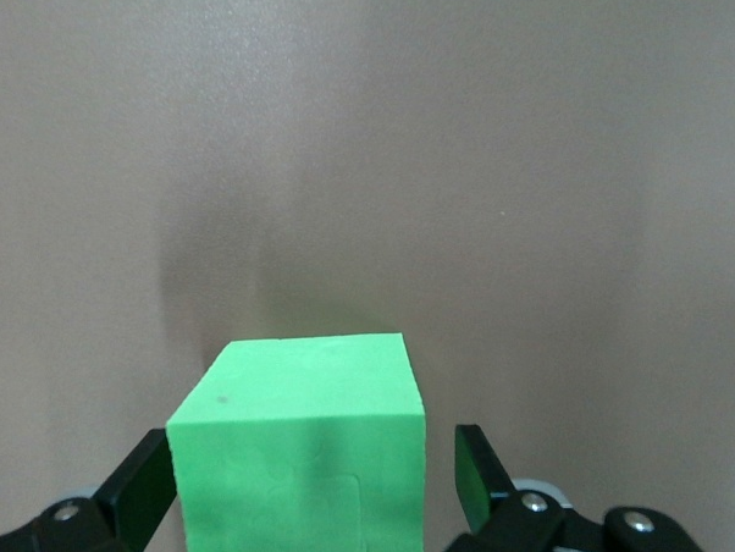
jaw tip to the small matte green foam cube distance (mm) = 56
